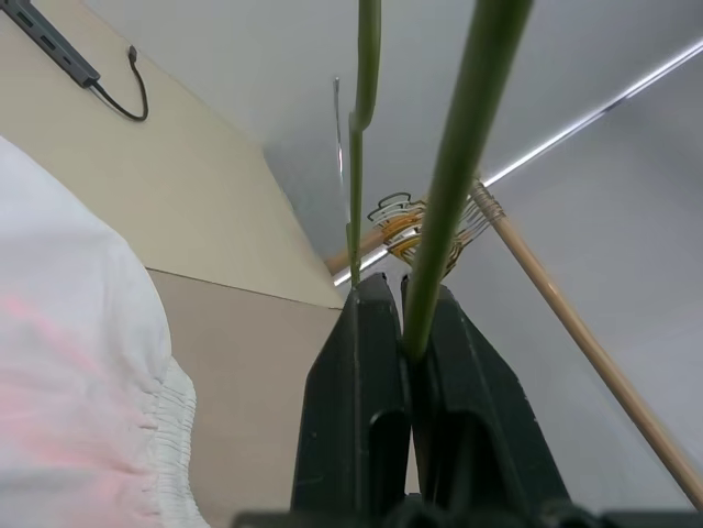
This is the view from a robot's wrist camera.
> Estimate, in the real 3D scene, the distance from the surface at [78, 435] to the surface at [62, 61].
(1) 8.1cm (2) 4.0cm (3) 16.5cm (4) 33.5cm
(4)
> What's the depth of the surface at [49, 306] in this frame?
(1) 11.2cm (2) 20.1cm (3) 64.4cm (4) 36.0cm
(2)
> distance the surface at [49, 306] and the surface at [62, 340]
1.7cm
> I'd like the distance from the camera to the surface at [23, 229].
(1) 41.1cm (2) 21.1cm
(2)
> Figure out whether the surface at [62, 340] or the surface at [62, 61] is nearer the camera.
(1) the surface at [62, 340] (2) the surface at [62, 61]
(1)
> What is the distance between the surface at [23, 229] and the surface at [151, 349], measured point to point?
(1) 4.5cm (2) 8.9cm
(2)
